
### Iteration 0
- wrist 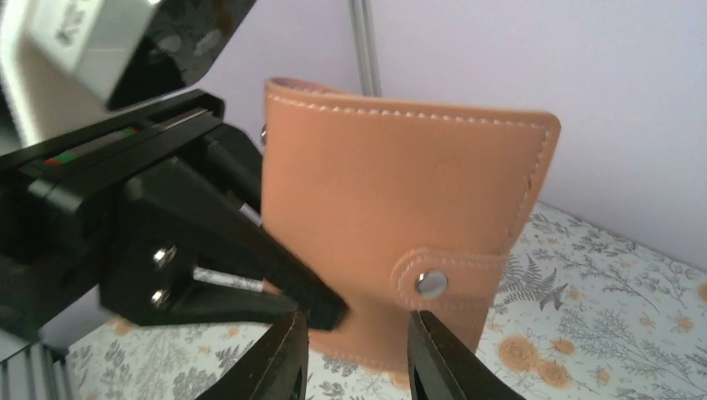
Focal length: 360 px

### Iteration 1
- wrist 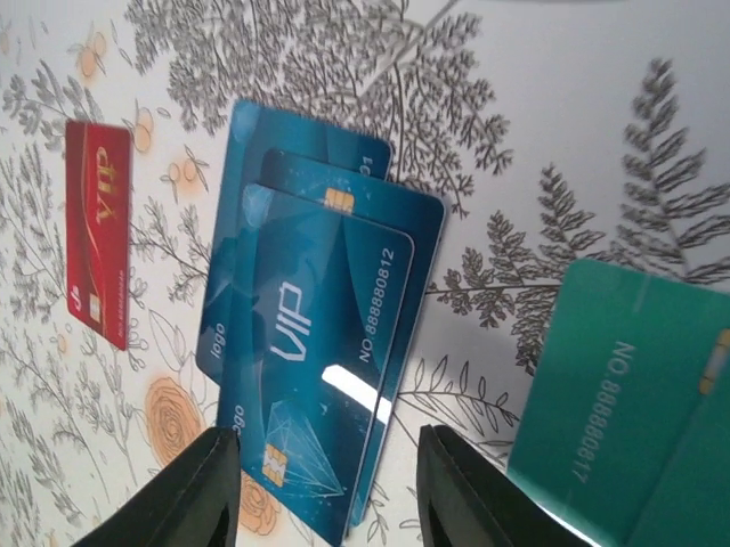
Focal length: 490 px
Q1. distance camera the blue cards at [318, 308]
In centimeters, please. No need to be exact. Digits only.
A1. 12

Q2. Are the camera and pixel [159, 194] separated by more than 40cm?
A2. no

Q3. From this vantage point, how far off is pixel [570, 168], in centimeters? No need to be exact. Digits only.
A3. 9

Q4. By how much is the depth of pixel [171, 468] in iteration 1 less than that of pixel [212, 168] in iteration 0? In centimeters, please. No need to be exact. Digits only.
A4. 6

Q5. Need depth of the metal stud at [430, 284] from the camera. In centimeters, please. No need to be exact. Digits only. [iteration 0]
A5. 11

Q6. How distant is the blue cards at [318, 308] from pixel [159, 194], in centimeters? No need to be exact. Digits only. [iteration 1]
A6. 8

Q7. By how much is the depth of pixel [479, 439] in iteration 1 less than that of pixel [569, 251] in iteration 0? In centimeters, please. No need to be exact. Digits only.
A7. 43

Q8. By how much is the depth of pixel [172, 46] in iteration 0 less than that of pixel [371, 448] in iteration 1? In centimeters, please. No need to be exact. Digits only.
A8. 3

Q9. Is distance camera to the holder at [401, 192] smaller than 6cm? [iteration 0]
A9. no

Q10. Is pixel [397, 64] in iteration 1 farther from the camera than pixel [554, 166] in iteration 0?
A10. no

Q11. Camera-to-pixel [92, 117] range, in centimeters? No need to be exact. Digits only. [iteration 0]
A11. 11

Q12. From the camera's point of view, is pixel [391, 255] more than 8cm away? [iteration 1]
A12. yes

